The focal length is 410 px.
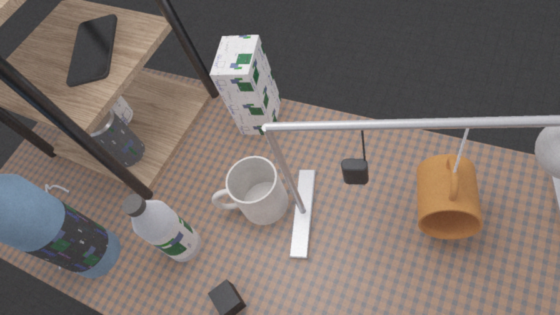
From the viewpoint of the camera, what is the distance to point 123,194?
0.805m

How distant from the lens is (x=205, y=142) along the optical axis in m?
0.826

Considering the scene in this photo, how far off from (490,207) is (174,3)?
1926 mm

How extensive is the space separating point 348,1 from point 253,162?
4.587 feet

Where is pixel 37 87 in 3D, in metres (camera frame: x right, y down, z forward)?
(-0.413, -0.120, 0.697)

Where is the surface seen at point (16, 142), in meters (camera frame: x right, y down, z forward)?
(-1.189, -0.066, 1.845)

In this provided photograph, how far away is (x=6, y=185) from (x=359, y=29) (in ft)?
4.939

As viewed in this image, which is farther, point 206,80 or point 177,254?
point 206,80

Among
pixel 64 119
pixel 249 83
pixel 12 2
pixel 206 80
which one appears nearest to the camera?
pixel 12 2

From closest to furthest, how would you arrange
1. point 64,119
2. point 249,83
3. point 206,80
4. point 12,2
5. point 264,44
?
point 12,2, point 64,119, point 249,83, point 206,80, point 264,44

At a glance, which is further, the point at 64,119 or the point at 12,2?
the point at 64,119

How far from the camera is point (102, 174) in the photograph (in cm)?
83.9

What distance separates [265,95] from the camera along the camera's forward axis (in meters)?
0.737

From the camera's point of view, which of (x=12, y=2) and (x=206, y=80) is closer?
(x=12, y=2)

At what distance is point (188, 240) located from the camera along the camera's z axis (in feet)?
2.197

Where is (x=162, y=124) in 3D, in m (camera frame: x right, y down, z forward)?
(-0.247, -0.070, 0.859)

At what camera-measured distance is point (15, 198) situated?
538mm

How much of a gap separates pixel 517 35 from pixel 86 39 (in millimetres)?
1503

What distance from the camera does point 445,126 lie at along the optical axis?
1.402 feet

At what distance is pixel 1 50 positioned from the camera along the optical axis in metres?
2.243

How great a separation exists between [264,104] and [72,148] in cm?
44.9

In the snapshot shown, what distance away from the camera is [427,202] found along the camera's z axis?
55.2 centimetres

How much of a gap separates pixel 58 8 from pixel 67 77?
221mm
